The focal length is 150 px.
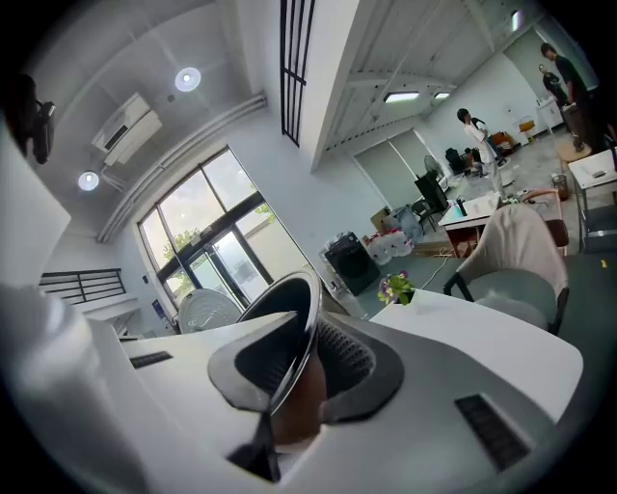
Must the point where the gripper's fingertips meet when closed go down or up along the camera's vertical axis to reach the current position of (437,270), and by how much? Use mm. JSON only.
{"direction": "down", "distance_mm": 285}

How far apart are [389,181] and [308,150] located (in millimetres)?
2329

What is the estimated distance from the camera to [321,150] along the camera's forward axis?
2.478m

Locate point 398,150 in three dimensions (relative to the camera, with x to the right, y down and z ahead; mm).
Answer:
(2717, -2751, 3550)

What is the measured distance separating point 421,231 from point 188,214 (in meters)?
5.561

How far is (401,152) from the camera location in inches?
139.86

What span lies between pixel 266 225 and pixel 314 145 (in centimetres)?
194.0

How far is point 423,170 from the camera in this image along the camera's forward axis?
3562 mm

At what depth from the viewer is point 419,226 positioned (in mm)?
2782

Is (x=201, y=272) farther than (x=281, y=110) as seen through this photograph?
Yes

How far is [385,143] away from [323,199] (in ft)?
9.128

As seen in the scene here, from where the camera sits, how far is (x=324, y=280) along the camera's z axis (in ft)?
9.635

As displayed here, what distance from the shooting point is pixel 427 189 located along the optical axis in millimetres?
2939

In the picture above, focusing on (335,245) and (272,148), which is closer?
(335,245)

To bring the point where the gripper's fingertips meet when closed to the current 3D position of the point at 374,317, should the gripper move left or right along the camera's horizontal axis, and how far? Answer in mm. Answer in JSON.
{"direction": "right", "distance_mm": 271}

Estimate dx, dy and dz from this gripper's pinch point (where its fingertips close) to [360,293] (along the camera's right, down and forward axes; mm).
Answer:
(804, 762, 2001)

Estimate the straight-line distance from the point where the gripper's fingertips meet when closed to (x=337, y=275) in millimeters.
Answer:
2135

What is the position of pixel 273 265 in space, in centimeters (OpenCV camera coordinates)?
(-78.2, 54.6, 314.4)

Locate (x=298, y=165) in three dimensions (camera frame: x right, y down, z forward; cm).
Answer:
(-23.2, -172.3, 308.6)

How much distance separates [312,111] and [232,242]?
2.970 metres

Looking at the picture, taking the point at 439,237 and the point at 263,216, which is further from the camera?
the point at 263,216

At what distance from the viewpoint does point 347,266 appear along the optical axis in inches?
83.82

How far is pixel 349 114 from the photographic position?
7.012 feet

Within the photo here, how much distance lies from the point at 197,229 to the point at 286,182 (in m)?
2.422

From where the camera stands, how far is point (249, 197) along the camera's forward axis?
10.411 feet
